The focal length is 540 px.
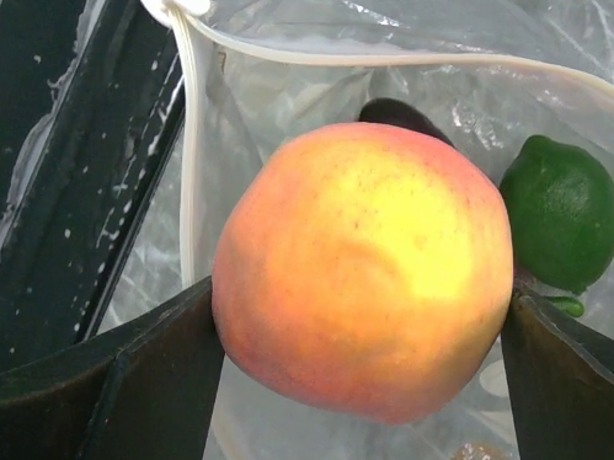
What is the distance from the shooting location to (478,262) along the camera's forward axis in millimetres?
112

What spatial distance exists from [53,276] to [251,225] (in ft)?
0.921

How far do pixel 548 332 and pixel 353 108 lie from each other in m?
0.260

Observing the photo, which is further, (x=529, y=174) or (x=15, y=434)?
(x=529, y=174)

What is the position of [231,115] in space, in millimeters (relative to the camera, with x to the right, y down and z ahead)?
(-46, -73, 347)

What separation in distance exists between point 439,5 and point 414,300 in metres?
0.284

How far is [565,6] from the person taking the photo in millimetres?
327

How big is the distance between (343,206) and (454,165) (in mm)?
29

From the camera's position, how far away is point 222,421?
1.169 feet

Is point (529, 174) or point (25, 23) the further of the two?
point (25, 23)

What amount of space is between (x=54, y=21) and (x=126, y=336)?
309 mm

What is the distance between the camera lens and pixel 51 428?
0.074 metres

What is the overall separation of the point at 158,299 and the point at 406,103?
201 mm

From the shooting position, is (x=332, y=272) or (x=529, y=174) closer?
(x=332, y=272)

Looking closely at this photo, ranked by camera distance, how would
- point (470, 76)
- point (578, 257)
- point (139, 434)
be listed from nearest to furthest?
1. point (139, 434)
2. point (578, 257)
3. point (470, 76)

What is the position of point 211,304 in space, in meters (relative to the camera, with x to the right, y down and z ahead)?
(-0.022, 0.018, 0.132)

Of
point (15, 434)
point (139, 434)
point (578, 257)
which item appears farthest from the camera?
point (578, 257)

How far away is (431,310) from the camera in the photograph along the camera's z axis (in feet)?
0.354

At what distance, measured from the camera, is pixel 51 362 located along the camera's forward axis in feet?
0.304

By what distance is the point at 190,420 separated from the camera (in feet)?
0.397

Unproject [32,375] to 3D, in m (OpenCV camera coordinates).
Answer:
(-0.042, 0.022, 0.088)

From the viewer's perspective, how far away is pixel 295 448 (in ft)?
1.159

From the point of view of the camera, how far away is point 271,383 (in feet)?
0.394
